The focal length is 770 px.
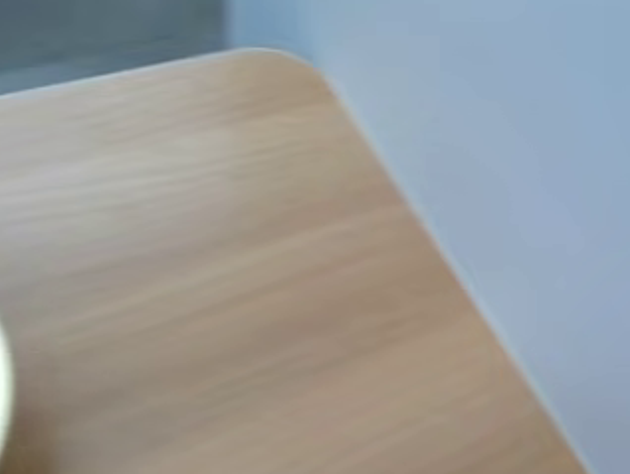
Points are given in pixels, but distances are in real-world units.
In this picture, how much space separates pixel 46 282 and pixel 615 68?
300 mm

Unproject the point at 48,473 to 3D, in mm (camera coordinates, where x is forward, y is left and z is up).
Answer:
(360, 120, -107)

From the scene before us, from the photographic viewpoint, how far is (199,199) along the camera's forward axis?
46.7 cm

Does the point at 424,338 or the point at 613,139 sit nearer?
the point at 613,139

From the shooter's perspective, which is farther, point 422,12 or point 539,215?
point 422,12

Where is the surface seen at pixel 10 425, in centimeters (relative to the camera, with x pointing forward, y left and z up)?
(37.2, 13.9, -8.8)

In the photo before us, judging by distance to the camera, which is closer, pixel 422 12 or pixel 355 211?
pixel 422 12

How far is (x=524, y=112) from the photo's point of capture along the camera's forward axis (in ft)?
1.05

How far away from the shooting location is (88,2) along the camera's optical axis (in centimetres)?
168.1

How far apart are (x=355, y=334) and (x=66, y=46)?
1.34 metres

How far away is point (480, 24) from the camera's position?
12.99 inches

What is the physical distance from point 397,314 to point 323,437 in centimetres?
8.7

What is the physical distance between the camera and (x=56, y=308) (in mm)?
413

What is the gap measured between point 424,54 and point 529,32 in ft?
0.26

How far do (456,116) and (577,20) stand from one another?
94 mm

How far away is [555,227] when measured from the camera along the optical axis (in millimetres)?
323

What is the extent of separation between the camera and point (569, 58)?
0.941 feet

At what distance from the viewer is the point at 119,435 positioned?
14.74 inches

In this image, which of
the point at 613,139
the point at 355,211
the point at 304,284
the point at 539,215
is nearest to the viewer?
the point at 613,139

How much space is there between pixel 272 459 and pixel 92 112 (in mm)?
245

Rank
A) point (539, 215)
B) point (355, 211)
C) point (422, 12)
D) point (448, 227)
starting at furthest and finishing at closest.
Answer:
point (355, 211) > point (448, 227) > point (422, 12) > point (539, 215)

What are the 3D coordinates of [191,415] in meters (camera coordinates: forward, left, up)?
(0.384, 0.060, -0.088)

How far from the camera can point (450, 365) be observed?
417 millimetres
